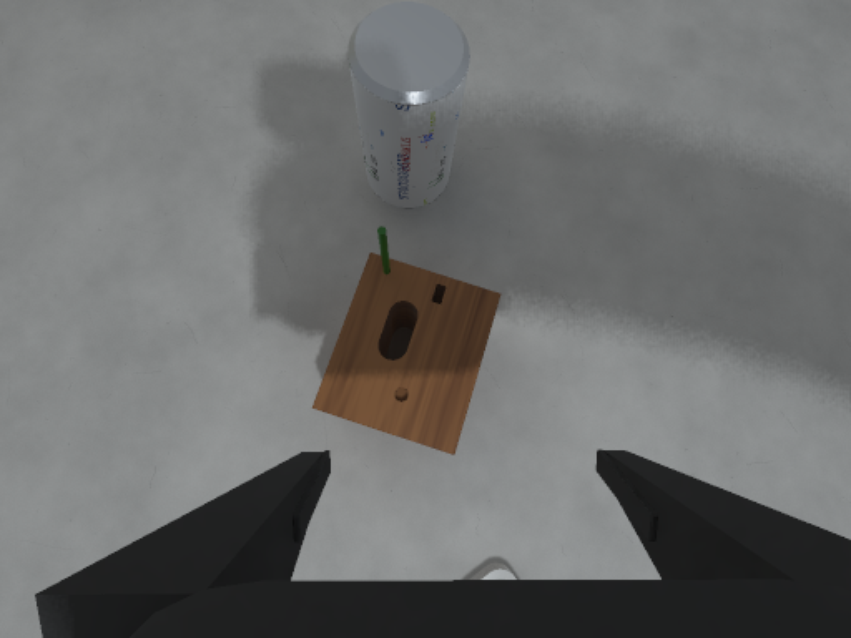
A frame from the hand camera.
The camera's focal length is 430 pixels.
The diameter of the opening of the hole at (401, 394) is 0.8 cm.
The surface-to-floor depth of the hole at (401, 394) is 0.6 cm.
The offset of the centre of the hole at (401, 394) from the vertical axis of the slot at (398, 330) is 3.6 cm.
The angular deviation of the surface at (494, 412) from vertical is 90°.
